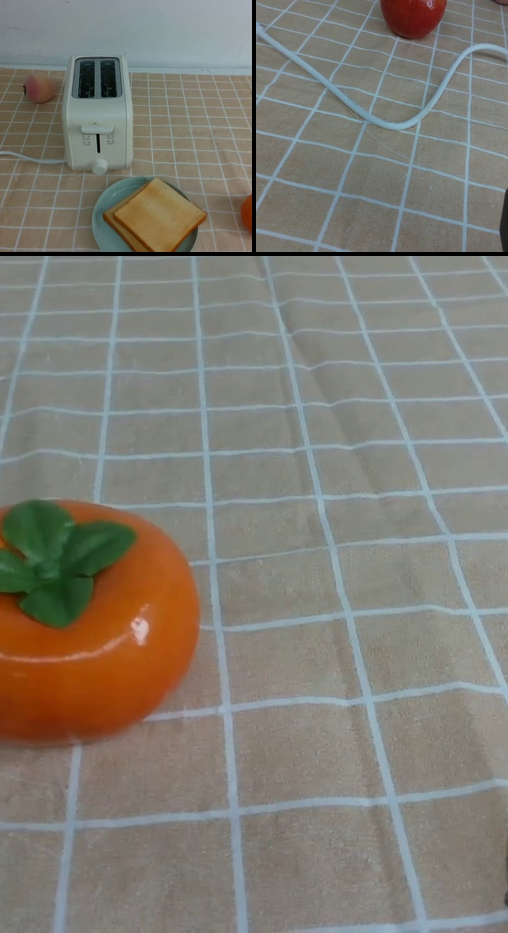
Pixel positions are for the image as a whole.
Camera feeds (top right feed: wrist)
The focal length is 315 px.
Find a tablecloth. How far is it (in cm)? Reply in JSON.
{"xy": [321, 168], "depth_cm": 22.7}
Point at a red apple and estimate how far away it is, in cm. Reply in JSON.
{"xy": [412, 15], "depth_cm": 35.5}
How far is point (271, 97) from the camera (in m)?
0.26
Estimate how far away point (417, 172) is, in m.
0.24
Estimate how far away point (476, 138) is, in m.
0.29
